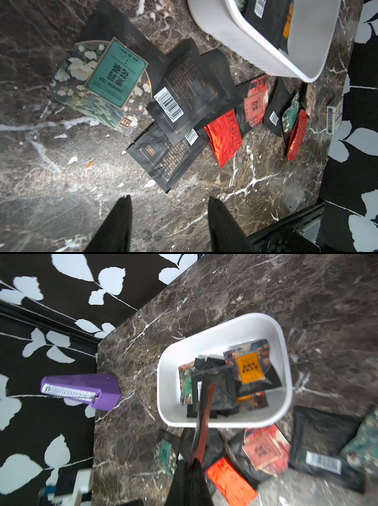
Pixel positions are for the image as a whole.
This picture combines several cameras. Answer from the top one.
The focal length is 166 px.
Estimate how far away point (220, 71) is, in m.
0.22
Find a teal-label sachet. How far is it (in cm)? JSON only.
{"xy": [116, 71], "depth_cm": 14.9}
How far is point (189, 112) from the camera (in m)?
0.19
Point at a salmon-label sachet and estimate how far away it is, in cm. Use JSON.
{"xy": [255, 104], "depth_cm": 27.2}
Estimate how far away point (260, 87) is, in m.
0.27
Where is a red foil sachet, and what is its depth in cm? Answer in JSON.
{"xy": [225, 136], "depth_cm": 23.0}
